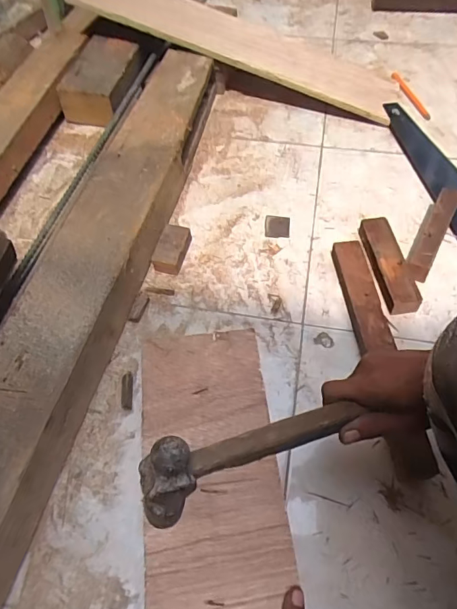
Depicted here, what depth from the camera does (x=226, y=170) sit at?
2.697 ft

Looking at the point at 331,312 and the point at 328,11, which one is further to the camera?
the point at 328,11

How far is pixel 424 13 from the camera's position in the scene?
1.09 meters

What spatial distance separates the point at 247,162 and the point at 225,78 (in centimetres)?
22.5

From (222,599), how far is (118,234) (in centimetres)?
47.2

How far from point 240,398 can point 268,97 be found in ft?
2.17

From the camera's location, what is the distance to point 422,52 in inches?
39.50

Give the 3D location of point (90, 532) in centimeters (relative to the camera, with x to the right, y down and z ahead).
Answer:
(-15.9, 26.4, 50.8)

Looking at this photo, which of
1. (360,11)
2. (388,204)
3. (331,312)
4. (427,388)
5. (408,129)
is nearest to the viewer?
(427,388)

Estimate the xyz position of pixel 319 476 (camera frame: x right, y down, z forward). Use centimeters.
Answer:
(11.0, 20.7, 52.8)

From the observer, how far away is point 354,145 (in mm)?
850

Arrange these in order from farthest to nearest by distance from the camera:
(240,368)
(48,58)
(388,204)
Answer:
(48,58)
(388,204)
(240,368)

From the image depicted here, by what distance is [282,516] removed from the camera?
1.647 feet

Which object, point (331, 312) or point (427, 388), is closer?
point (427, 388)

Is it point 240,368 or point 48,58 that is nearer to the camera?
point 240,368

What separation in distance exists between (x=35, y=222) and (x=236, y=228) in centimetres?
35.4

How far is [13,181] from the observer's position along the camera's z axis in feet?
2.65

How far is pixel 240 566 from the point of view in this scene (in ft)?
1.55

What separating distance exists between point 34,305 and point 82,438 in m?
0.18

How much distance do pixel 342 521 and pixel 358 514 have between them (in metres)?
0.02

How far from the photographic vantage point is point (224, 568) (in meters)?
0.47

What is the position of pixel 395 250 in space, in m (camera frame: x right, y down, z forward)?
(0.254, -0.082, 0.665)

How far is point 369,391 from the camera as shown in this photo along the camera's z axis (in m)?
0.38
